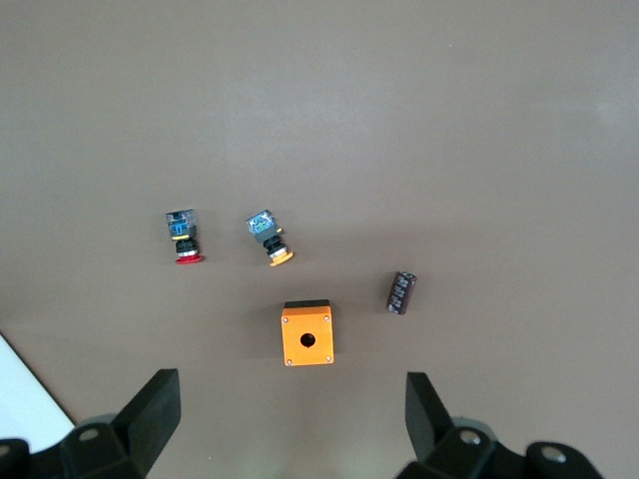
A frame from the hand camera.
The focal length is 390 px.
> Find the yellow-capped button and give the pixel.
(x=269, y=236)
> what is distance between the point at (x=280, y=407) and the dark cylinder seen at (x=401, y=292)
29 centimetres
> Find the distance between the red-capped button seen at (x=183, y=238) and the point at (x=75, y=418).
38 centimetres
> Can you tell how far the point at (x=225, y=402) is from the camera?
65 centimetres
